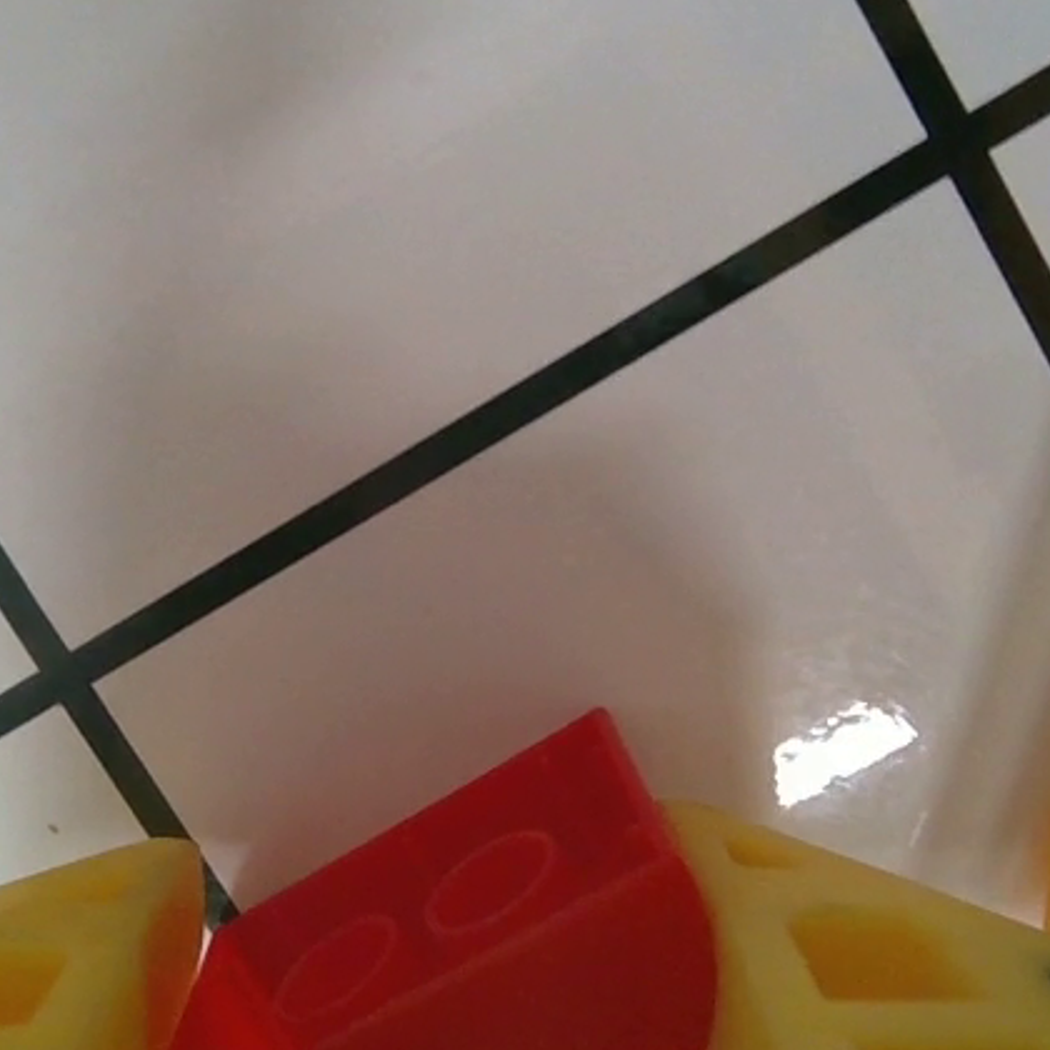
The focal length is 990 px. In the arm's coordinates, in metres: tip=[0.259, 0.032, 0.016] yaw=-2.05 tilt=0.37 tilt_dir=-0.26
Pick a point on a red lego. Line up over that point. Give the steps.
Red lego: at (488, 931)
Where the gripper would land: (408, 880)
Offset right in the picture ≈ 0.007 m
Offset up in the picture ≈ 0.002 m
Picture right, in the arm's axes = (cos(yaw), sin(yaw)) = (cos(-2.05), sin(-2.05)) = (-0.461, -0.887)
Picture up, in the arm's axes = (-sin(yaw), cos(yaw)) = (0.887, -0.461)
Move = offset right · picture right + offset up · picture up = 0.007 · (-0.461, -0.887) + 0.002 · (0.887, -0.461) = (-0.001, -0.007) m
New position = tip + move = (0.259, 0.032) + (-0.001, -0.007) = (0.258, 0.025) m
Distance to move = √((-0.001)² + (-0.007)²) = 0.007 m
Lined up to begin with (within 0.02 m)? 0.007 < 0.02, so yes
